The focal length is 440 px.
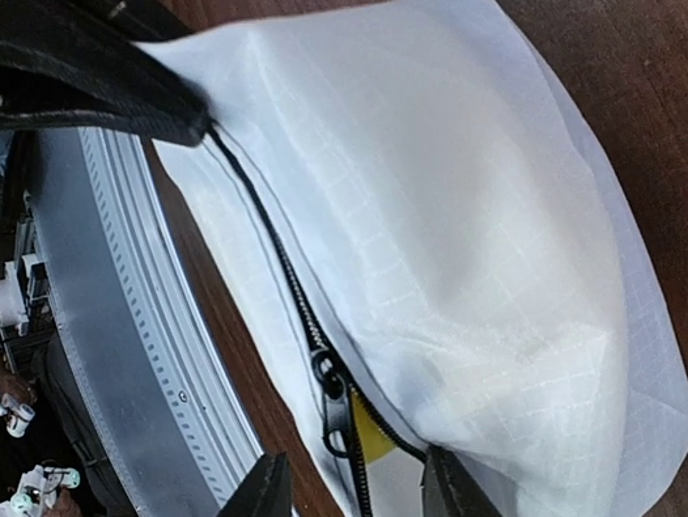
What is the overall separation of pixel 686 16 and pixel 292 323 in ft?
0.469

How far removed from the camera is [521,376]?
7.4 centimetres

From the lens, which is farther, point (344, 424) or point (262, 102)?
point (344, 424)

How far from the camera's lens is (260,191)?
0.281 feet

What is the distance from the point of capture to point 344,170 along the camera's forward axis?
0.067 meters

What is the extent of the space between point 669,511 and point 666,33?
17.3cm

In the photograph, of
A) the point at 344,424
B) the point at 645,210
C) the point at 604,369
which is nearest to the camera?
the point at 604,369

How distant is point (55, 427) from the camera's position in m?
0.832

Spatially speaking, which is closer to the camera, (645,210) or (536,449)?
(536,449)

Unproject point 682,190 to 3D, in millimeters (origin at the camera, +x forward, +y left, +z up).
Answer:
(107, -103, 19)

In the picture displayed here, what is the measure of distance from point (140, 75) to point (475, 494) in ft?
0.321

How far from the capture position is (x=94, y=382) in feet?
1.894

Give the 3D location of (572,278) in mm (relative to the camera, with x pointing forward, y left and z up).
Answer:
(70, -39, -4)

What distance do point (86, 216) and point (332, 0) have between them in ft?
1.267

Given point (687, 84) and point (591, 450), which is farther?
point (687, 84)

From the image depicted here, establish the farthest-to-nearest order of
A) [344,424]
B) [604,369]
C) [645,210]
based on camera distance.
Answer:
1. [645,210]
2. [344,424]
3. [604,369]

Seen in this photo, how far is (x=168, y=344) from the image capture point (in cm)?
34.4

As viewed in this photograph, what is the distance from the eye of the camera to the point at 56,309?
66.1 centimetres

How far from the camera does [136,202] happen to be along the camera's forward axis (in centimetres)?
33.6

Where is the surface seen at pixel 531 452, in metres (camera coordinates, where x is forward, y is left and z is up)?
(0.075, -0.036, -0.038)

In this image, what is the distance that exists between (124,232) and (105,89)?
32.8 centimetres

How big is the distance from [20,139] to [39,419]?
65.2cm

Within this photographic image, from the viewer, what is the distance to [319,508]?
10.47 inches
